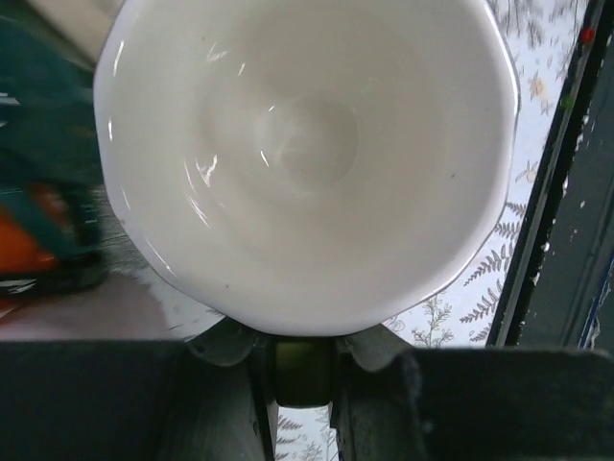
Checking: how far is the spot at pixel column 592, row 276 from my camera right now? Answer in a sentence. The spot at pixel column 592, row 276 sits about 30 cm away.
Checking: how far is the spot at pixel column 237, row 224 from my camera right now? Answer in a sentence. The spot at pixel column 237, row 224 sits about 9 cm away.
Checking: how far is the spot at pixel column 203, row 110 from my camera right now? Answer in a sentence. The spot at pixel column 203, row 110 sits about 8 cm away.
Checking: how far is the spot at pixel column 485, row 31 from my camera right now? Answer in a sentence. The spot at pixel column 485, row 31 sits about 7 cm away.
Checking: how far is the spot at pixel column 528, row 181 from my camera right now? Answer in a sentence. The spot at pixel column 528, row 181 sits about 28 cm away.
Checking: how far is the spot at pixel column 145, row 33 from my camera right now? Answer in a sentence. The spot at pixel column 145, row 33 sits about 7 cm away.
